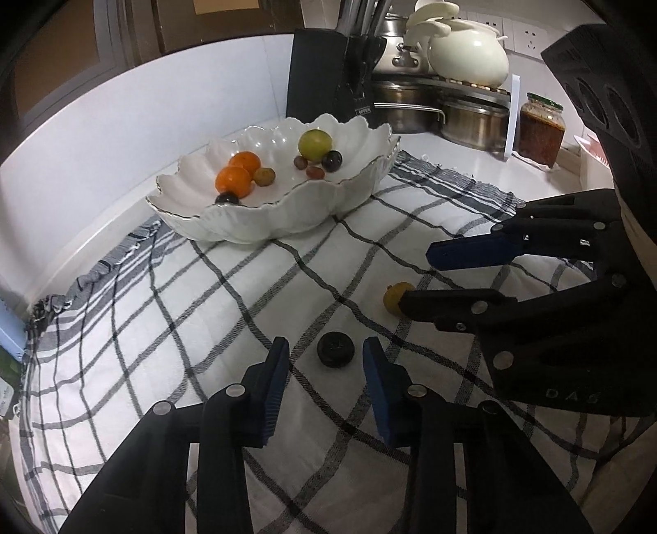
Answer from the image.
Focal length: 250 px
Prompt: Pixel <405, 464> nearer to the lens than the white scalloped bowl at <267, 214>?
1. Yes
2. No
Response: 1

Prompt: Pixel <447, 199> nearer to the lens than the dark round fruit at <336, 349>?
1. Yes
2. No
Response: 2

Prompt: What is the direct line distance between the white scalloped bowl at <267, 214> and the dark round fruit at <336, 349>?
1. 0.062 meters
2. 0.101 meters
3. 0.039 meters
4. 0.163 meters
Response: 2

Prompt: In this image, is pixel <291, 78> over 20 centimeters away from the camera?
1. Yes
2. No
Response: 1

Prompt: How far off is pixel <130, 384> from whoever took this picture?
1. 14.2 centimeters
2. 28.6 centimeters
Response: 1

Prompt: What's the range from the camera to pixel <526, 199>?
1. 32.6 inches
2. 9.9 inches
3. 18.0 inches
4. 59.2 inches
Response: 2

